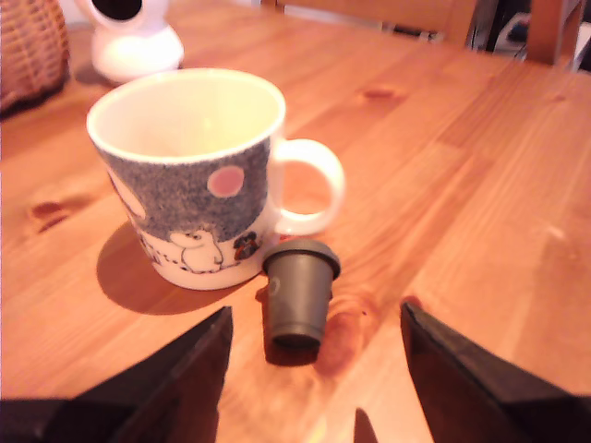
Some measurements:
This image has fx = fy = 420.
[INFO] sensor-to-spot at pixel (329, 257) distance: 7.2 inches
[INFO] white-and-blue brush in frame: no
[INFO] the spot at pixel (500, 76) distance from viewpoint: 15.7 inches
